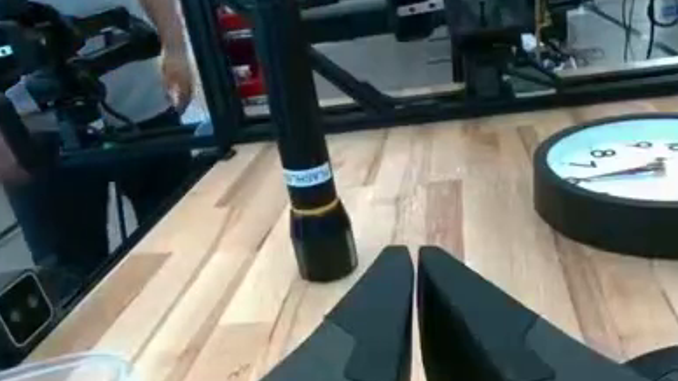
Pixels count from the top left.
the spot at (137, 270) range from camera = 52.2 cm
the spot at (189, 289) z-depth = 47.0 cm
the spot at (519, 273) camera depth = 40.2 cm
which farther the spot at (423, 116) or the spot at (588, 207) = the spot at (423, 116)
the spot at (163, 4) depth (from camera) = 101.5 cm
